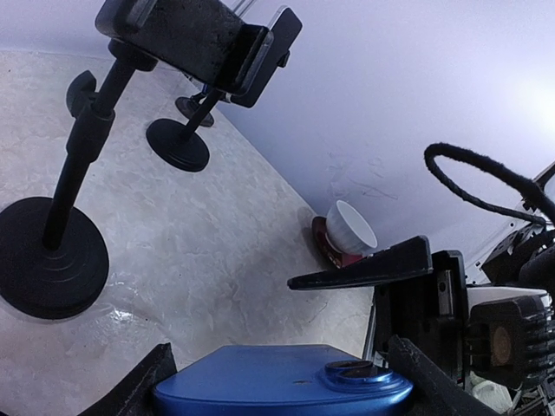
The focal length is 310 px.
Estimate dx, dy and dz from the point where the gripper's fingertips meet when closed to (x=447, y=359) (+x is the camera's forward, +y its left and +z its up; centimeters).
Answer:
(4.1, -9.0, -3.1)

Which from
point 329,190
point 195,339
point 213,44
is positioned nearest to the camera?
point 213,44

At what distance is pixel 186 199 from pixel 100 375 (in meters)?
0.26

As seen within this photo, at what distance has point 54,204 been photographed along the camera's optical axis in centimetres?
16.9

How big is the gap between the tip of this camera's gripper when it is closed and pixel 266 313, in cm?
27.1

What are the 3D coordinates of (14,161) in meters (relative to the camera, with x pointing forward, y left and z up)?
(0.226, 0.267, 0.047)

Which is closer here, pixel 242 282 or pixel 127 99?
pixel 242 282

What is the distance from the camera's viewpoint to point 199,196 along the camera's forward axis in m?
0.42

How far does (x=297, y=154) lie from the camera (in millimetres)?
739

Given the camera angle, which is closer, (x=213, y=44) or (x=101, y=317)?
(x=213, y=44)

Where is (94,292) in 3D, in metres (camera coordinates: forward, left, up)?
(0.207, 0.146, -0.067)

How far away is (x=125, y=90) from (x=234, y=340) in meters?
0.45

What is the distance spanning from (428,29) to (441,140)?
261mm

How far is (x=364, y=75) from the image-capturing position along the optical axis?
0.64 meters

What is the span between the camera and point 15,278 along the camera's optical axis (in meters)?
0.16

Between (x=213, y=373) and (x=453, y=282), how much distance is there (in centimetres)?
14.1

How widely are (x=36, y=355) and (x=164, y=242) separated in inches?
7.33

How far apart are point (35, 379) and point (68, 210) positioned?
4.80 inches

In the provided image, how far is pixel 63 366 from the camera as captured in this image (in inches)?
6.29

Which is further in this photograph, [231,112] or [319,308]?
[231,112]

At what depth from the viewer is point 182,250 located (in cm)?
33.0

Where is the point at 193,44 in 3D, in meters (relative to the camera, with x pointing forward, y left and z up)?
(0.110, 0.035, 0.067)

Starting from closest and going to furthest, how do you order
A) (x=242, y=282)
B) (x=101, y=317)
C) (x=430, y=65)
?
(x=101, y=317) → (x=242, y=282) → (x=430, y=65)

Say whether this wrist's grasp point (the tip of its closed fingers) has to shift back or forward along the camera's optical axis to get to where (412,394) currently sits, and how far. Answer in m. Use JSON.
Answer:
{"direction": "back", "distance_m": 0.026}

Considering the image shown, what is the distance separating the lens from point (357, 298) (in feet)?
1.77

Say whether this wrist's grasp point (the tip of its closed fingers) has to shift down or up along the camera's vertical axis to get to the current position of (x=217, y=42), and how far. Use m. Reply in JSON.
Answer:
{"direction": "up", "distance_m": 0.123}

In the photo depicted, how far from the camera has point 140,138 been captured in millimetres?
409
